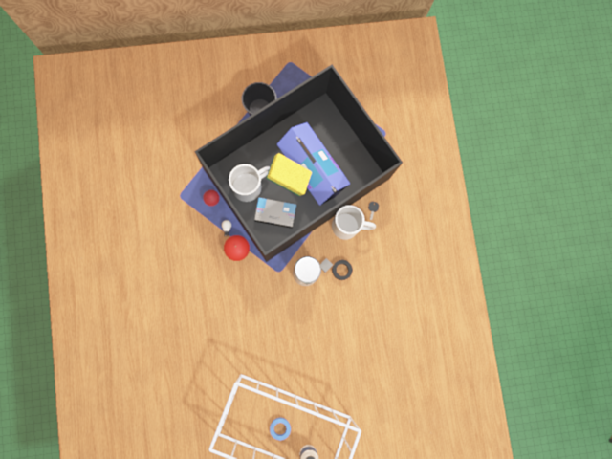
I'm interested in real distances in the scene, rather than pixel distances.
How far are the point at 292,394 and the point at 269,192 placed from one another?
1.717 ft

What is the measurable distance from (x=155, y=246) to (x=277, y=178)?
383 millimetres

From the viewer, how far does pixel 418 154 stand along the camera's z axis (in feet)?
5.145

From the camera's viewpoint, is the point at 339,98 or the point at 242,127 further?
the point at 339,98

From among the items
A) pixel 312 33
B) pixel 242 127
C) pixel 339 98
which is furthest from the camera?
pixel 312 33

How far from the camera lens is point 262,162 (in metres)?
1.540

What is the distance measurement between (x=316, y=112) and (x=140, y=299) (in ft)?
2.238

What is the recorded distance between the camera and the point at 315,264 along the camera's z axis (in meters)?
1.386

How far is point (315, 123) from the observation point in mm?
1563

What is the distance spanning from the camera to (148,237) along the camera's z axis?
1497mm

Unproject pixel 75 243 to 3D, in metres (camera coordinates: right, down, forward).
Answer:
(-0.597, 0.036, 1.486)

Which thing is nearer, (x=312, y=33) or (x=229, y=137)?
(x=229, y=137)

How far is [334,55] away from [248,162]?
0.387 metres

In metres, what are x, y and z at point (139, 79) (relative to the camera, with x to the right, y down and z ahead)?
(-0.453, -0.406, 1.561)

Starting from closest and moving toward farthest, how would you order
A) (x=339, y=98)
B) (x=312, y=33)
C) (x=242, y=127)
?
(x=242, y=127), (x=339, y=98), (x=312, y=33)

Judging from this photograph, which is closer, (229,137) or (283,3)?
(229,137)

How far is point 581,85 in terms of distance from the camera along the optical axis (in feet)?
7.798

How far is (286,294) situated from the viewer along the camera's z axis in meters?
1.493

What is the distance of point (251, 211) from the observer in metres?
1.518

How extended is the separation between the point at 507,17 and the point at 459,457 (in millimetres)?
1804

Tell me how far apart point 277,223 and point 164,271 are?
0.317 meters

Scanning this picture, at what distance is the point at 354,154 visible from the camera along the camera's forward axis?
1556 mm

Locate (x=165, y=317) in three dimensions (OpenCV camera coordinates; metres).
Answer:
(-0.358, 0.226, 1.469)
